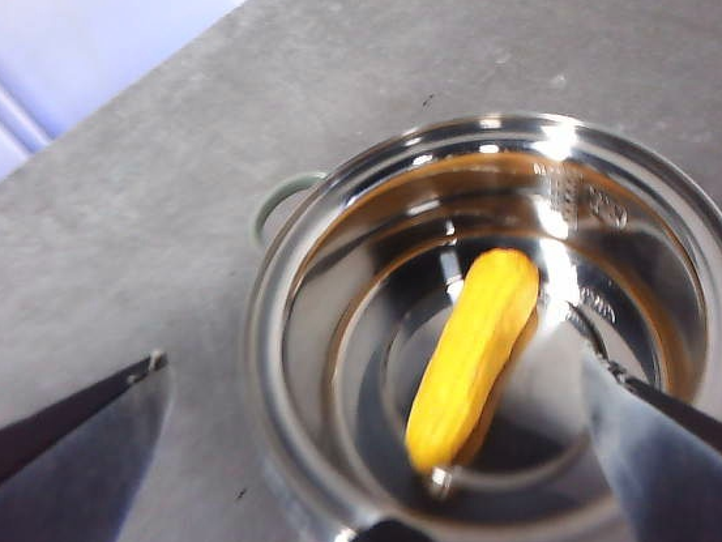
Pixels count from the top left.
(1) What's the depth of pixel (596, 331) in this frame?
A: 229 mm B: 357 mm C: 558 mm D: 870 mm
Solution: B
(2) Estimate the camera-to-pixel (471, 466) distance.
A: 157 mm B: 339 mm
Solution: B
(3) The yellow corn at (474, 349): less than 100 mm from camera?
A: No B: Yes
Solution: A
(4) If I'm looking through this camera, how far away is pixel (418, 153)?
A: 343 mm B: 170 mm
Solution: A
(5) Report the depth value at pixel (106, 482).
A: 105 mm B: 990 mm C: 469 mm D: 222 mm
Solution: A
